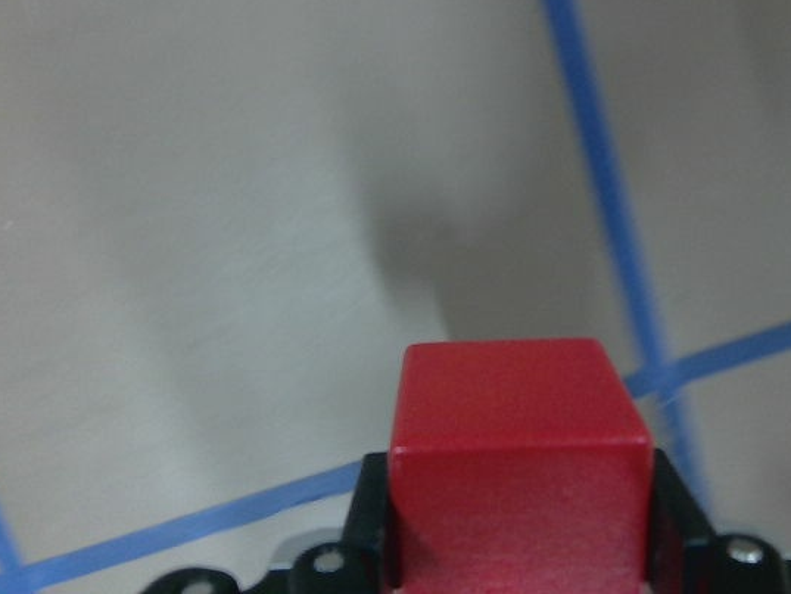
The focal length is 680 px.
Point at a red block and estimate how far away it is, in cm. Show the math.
Position in the image: (522, 445)
Edges: (389, 466), (651, 466)
Size in pixels = 651 − 389 = 262 px
Physical size ≈ 5.0 cm
Depth = focal length × physical size ÷ size in pixels = 680 × 5.0 ÷ 262 = 13.0 cm
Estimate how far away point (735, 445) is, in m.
0.247
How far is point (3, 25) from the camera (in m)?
0.218
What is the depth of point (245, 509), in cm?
24.5
